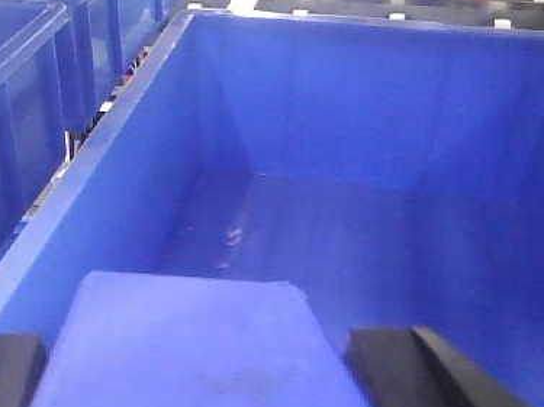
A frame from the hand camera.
Operator: Farther one, the surface at x=332, y=264 or the surface at x=73, y=233?
Robot: surface at x=332, y=264
Operator: Farther one, the surface at x=208, y=309 or the surface at x=489, y=81?
Robot: surface at x=489, y=81
Operator: Farther one, the surface at x=132, y=325 or the surface at x=2, y=151?
Robot: surface at x=2, y=151
